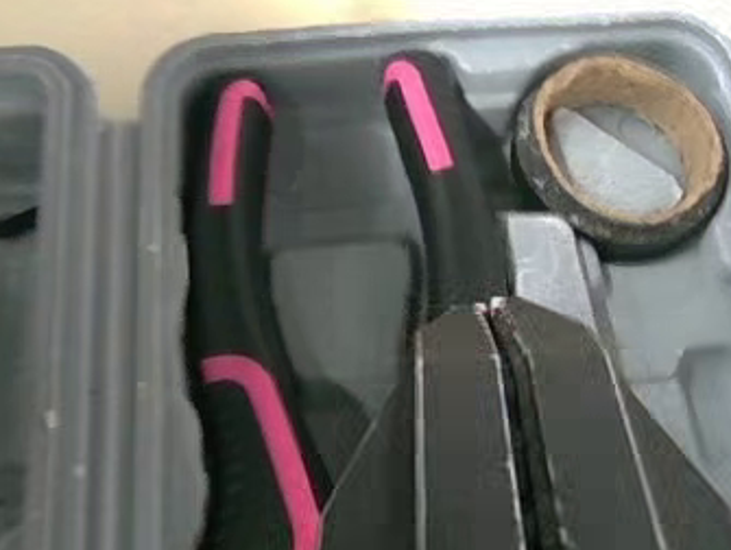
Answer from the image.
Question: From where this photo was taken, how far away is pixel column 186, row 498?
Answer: about 13.0 cm

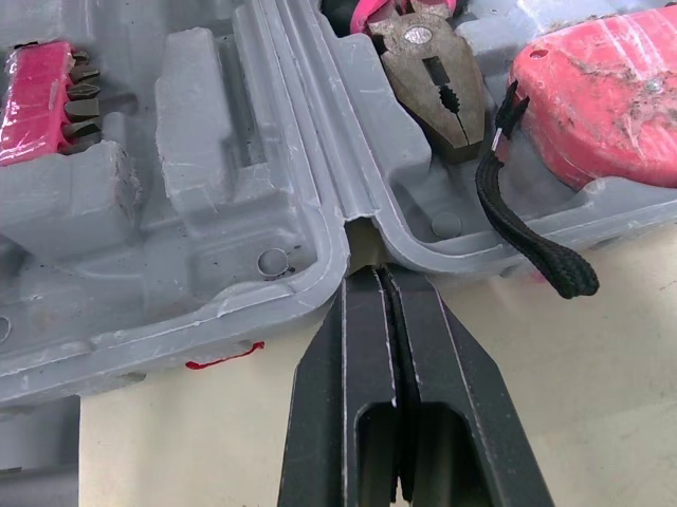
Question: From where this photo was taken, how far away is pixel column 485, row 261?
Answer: about 8.6 cm

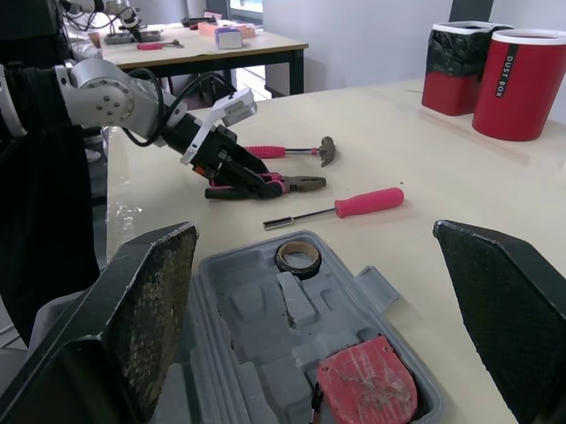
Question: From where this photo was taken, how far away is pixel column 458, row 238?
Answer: about 8.9 cm

